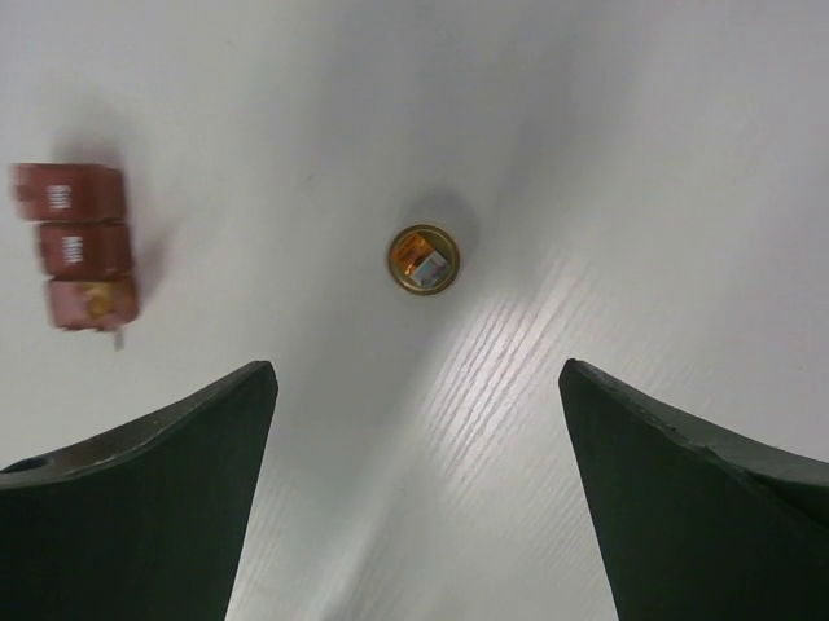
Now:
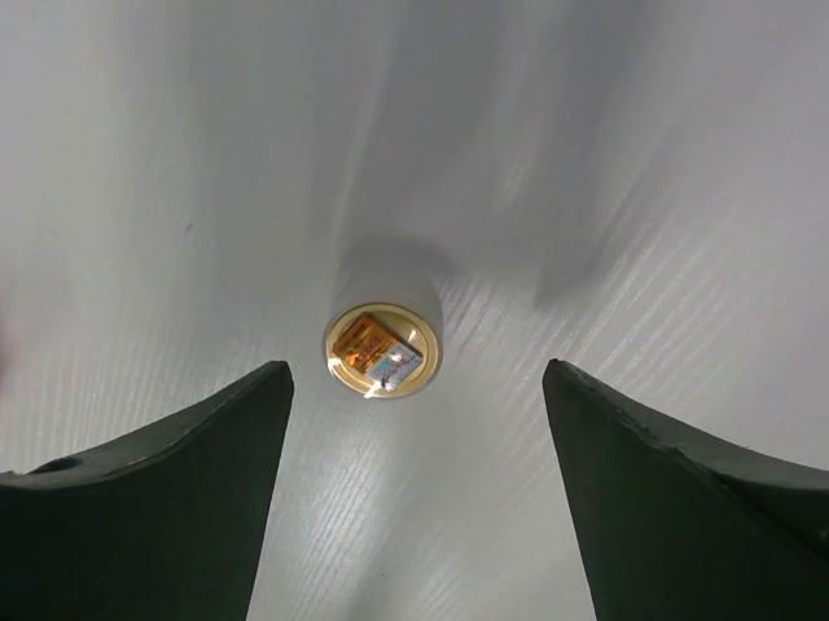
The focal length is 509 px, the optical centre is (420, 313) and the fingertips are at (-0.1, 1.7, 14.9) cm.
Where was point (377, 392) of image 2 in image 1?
[418, 289]
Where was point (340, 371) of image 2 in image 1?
[394, 274]
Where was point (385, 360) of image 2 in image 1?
[424, 265]
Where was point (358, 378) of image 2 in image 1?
[405, 279]
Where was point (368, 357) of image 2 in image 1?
[413, 263]
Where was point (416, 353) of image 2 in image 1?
[446, 260]
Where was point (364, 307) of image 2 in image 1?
[414, 228]
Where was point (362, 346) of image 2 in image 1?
[409, 255]
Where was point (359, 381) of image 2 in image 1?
[406, 281]
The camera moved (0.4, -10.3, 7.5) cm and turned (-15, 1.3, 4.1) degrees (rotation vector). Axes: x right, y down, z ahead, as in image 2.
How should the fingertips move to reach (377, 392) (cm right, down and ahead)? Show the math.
Same point in image 1: (418, 289)
Lens distortion: small
Without the rotation = (418, 289) rotated by (15, -1.3, -4.1) degrees = (399, 151)
Parallax in y = 151 - 392 = -241 px
Pixels from centre = 151 - 313 = -162 px
Depth = (focal length * move down - pixels from centre * move ahead) / parallax = (509 * (-10.3) - (-162) * 7.5) / (-241) = (-5242.7 - (-1215)) / (-241) = -4027.7 / (-241) = 16.7 cm
Right of the camera = (x - centre x) * depth / focal length = (377 - 420) * 16.7 / 509 = -1.4 cm
Down from the camera = (y - centre y) * depth / focal length = (392 - 313) * 16.7 / 509 = 2.6 cm
From the fingertips = (right, down, depth) - fingertips = (-1.4, 2.6, 16.7) - (-0.1, 1.7, 14.9) = (-1.3, 0.9, 1.8) cm
Between the fingers? no
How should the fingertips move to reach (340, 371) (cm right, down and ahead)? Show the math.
Same point in image 1: (394, 274)
Lens distortion: small
Without the rotation = (394, 274) rotated by (15, -1.3, -4.1) degrees = (373, 136)
Parallax in y = 136 - 371 = -235 px
Pixels from centre = 136 - 313 = -177 px
Depth = (focal length * move down - pixels from centre * move ahead) / parallax = (509 * (-10.3) - (-177) * 7.5) / (-235) = (-5242.7 - (-1327.5)) / (-235) = -3915.2 / (-235) = 16.7 cm
Right of the camera = (x - centre x) * depth / focal length = (340 - 420) * 16.7 / 509 = -2.6 cm
Down from the camera = (y - centre y) * depth / focal length = (371 - 313) * 16.7 / 509 = 1.9 cm
From the fingertips = (right, down, depth) - fingertips = (-2.6, 1.9, 16.7) - (-0.1, 1.7, 14.9) = (-2.5, 0.2, 1.8) cm
Between the fingers? maybe
